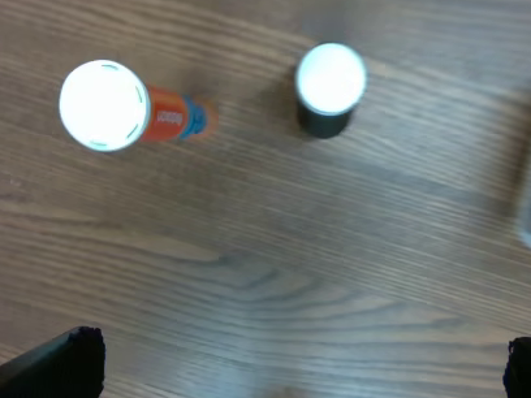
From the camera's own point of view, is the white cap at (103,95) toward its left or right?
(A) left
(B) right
(A)
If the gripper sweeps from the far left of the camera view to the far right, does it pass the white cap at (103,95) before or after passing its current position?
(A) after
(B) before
(B)
